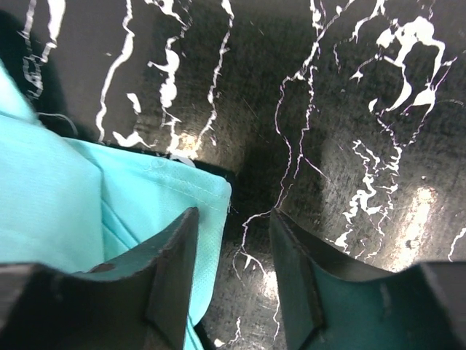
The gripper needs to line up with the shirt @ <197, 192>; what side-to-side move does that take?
Left: 1.8 cm.
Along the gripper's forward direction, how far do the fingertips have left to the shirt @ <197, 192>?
0.9 cm.
